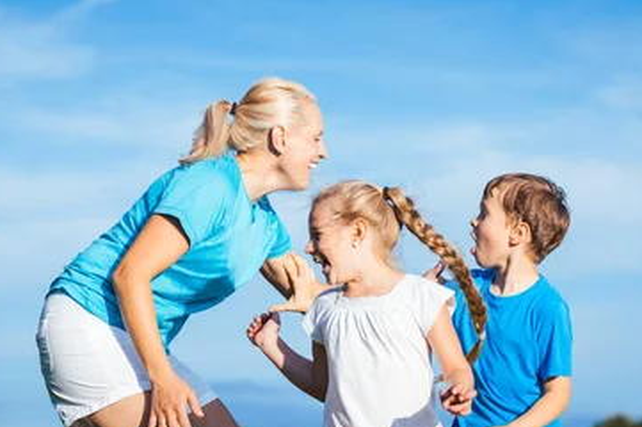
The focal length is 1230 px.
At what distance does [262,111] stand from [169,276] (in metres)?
0.75

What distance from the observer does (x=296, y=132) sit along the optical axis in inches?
191

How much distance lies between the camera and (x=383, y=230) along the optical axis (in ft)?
15.7

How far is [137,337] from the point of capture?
4.33 meters

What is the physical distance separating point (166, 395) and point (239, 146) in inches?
43.1

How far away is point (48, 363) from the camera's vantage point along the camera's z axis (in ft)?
15.1

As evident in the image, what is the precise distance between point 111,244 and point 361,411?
3.82 feet

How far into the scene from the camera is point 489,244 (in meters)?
5.09

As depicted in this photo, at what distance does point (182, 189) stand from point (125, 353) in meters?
0.64

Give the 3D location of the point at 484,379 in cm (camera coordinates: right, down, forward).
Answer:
(66, 67, 491)

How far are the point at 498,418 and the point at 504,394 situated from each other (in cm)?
10

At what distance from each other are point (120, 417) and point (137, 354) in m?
0.24

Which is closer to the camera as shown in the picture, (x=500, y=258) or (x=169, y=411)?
(x=169, y=411)

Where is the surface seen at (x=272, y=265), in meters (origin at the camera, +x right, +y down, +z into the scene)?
(-0.21, 0.23, 5.29)

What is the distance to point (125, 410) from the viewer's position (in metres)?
4.46

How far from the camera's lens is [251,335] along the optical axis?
4.94 metres

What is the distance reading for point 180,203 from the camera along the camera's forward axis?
4.46 metres

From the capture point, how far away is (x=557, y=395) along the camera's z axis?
15.7 ft

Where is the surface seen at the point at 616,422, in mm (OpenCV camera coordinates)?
(2795, 1977, 11528)
